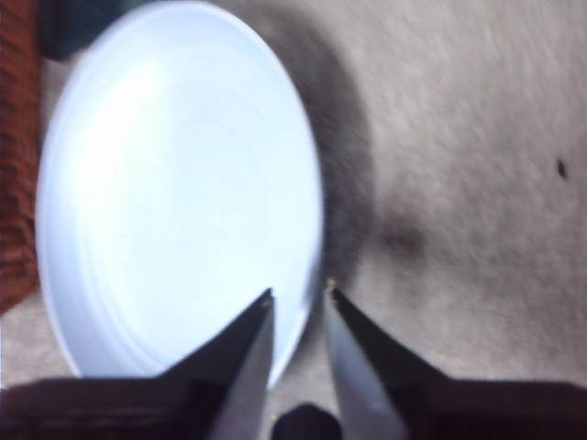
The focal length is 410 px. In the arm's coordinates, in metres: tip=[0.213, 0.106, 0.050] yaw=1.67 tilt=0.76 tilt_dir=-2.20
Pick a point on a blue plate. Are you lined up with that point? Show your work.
Blue plate: pixel (174, 184)
Where the gripper would land if it went straight down: (367, 307)
Gap right in the picture ≈ -0.102 m
Gap up in the picture ≈ 0.055 m
Picture right, in the arm's axes = (cos(yaw), sin(yaw)) = (cos(1.67), sin(1.67)) = (-0.099, 0.995)
Picture up, in the arm's axes = (-sin(yaw), cos(yaw)) = (-0.995, -0.099)
Move = gap right × picture right + gap up × picture up = -0.102 × (-0.099, 0.995) + 0.055 × (-0.995, -0.099) = (-0.045, -0.107) m
New position = tip + move = (0.213, 0.106) + (-0.045, -0.107) = (0.168, -0.001) m
Distance to move = √((-0.045)² + (-0.107)²) = 0.116 m
Lined up (within 0.02 m)? 0.116 ≥ 0.02, so no
